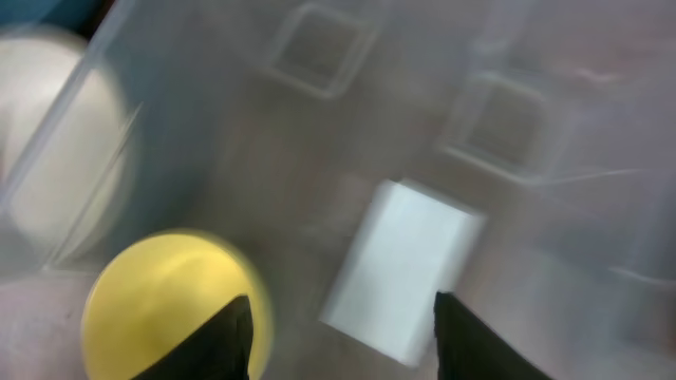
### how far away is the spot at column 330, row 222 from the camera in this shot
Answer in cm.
Roughly 28.3 centimeters from the viewpoint.

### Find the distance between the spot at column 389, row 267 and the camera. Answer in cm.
Approximately 27.2 centimeters.

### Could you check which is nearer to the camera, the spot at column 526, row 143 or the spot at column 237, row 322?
I'd say the spot at column 237, row 322.

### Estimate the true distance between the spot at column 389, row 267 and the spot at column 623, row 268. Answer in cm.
Approximately 17.6 centimeters.

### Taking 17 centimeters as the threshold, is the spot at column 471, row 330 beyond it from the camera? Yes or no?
No

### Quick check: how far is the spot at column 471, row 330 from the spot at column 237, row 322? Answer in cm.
About 5.4 centimeters, straight-line.

